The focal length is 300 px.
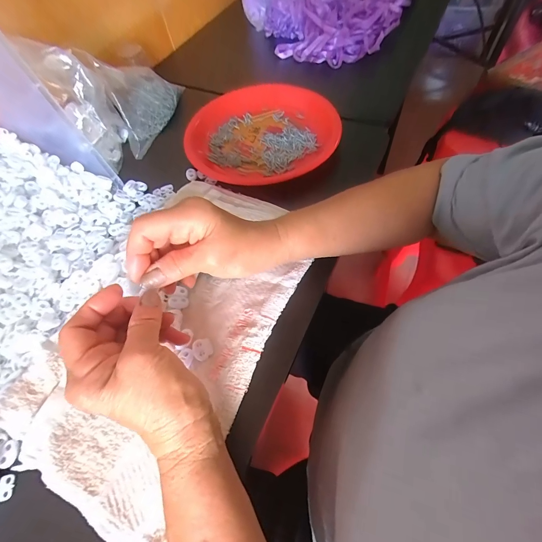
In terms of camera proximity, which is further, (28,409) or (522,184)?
(28,409)

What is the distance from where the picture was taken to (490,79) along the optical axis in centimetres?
106.2

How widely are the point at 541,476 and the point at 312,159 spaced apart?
1.288 feet

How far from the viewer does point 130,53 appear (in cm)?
52.0

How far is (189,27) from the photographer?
2.478ft

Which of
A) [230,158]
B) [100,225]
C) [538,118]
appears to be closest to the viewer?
[100,225]

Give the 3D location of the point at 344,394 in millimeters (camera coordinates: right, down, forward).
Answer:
(88, 147, 355)

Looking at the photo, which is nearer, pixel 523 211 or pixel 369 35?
pixel 523 211

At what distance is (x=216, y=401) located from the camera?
273 millimetres

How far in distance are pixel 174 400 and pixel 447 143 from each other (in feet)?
3.328

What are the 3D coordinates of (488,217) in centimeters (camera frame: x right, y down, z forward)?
(18.9, -4.6, 25.9)

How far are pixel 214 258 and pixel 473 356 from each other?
7.68 inches

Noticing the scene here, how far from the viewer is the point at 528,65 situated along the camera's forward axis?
1.077m

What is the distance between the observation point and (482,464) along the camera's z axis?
16.2cm

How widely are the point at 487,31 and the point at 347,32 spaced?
191.7cm

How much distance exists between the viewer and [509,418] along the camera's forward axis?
16.5 centimetres

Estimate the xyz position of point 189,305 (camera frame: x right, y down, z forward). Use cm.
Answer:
(-9.1, 3.8, 33.1)

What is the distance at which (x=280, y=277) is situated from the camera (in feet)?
1.085

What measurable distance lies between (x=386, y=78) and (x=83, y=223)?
2.350 feet

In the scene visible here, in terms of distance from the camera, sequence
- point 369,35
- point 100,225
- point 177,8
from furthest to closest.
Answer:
point 177,8 > point 369,35 > point 100,225

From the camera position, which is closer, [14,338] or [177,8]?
[14,338]

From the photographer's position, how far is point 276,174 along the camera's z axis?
1.389 ft

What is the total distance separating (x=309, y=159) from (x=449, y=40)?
81.96 inches
